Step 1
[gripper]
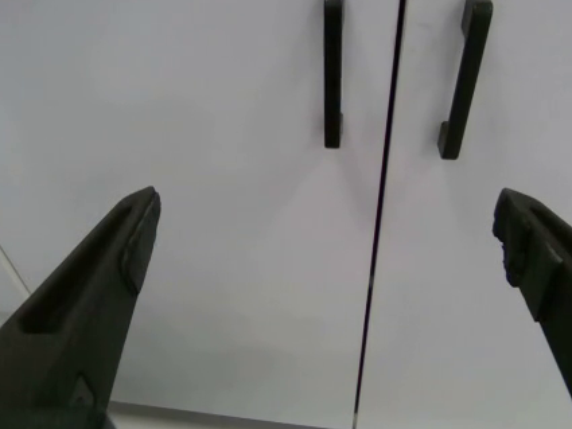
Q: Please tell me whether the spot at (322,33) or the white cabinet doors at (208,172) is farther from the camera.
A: white cabinet doors at (208,172)
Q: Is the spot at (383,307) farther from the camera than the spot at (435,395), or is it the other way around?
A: spot at (435,395)
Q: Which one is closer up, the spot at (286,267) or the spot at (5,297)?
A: spot at (286,267)
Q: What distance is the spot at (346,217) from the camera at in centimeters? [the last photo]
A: 37.5
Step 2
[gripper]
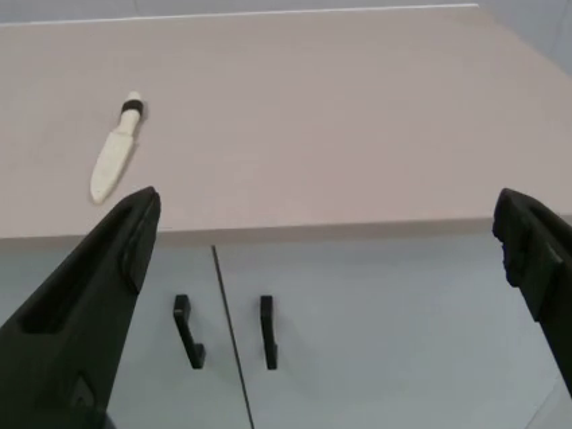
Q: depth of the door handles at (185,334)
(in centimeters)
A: 42.5
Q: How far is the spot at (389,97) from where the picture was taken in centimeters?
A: 48.8
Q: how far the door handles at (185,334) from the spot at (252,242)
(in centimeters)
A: 13.7
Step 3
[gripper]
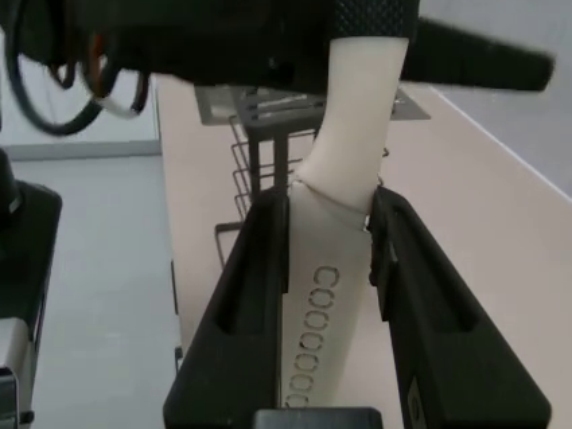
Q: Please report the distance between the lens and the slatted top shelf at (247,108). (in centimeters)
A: 32.9
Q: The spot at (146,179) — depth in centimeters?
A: 180.4
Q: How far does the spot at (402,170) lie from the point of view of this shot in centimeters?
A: 59.0
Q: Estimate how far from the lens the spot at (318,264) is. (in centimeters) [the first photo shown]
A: 41.7
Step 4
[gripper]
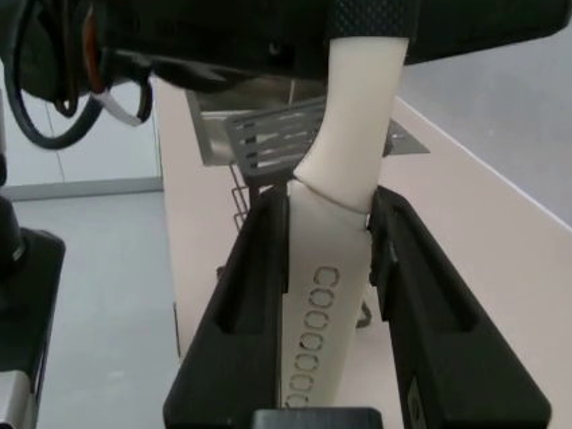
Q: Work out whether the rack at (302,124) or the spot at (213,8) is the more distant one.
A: rack at (302,124)
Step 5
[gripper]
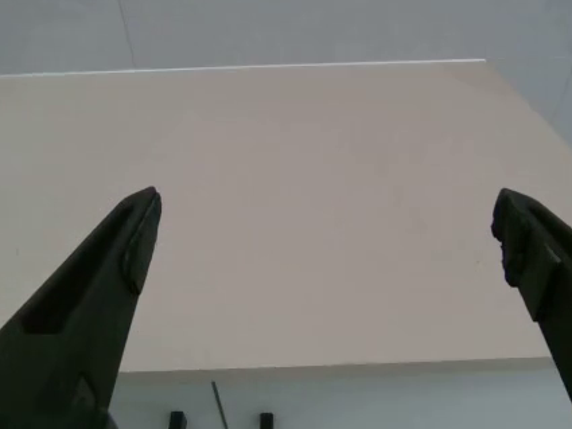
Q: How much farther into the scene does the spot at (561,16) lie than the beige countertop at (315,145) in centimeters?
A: 21.5
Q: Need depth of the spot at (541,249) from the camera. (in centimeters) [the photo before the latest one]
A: 52.1
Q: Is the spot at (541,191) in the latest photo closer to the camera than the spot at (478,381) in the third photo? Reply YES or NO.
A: NO
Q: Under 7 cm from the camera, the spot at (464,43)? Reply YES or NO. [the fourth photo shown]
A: NO
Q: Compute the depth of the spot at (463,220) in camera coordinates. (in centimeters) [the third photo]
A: 51.3
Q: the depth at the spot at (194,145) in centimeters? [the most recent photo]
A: 53.4
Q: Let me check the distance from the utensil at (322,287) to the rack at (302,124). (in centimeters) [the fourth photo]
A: 24.4
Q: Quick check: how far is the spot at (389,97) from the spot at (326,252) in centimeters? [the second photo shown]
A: 21.1
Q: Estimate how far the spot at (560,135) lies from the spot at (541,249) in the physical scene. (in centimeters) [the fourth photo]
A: 24.9
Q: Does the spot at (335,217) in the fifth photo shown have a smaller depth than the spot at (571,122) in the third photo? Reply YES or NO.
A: YES
